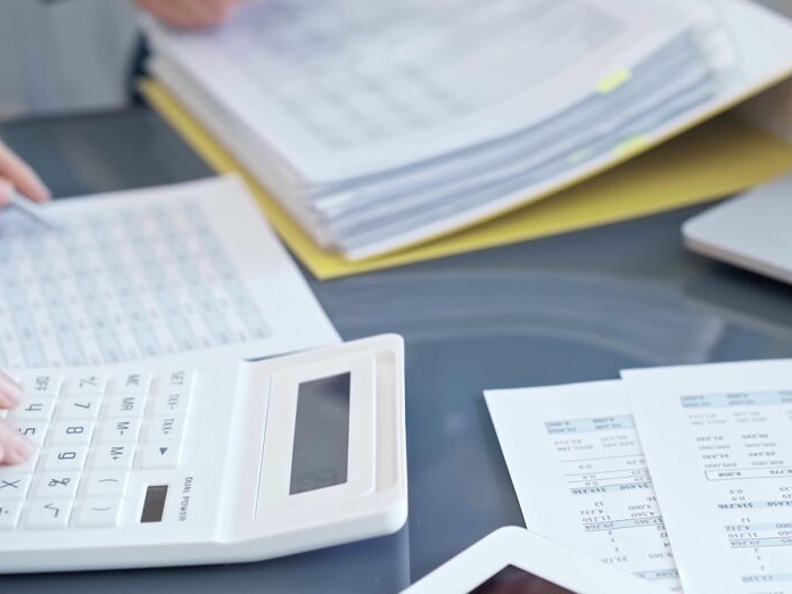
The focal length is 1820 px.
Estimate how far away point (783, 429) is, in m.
0.705
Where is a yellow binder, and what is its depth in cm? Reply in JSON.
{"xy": [649, 175], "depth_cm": 89.7}
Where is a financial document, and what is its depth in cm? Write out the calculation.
Position in the image: (583, 473)
Edges: (522, 390), (676, 591)
Span in the image = √((676 - 522)² + (591 - 390)²) = 253 px
Actual span ≈ 9.5 cm
Depth = focal length · actual span / span in the image = 1820 · 9.5 / 253 = 68.3 cm
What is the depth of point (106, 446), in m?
0.670
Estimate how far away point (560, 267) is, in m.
0.828
